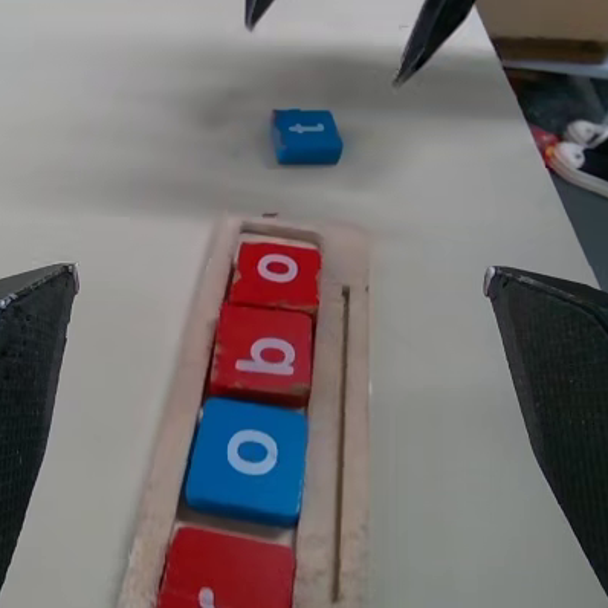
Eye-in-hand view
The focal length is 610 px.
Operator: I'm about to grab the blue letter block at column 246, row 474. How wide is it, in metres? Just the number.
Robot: 0.031
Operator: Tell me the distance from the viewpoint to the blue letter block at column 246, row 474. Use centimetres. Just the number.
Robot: 16.6
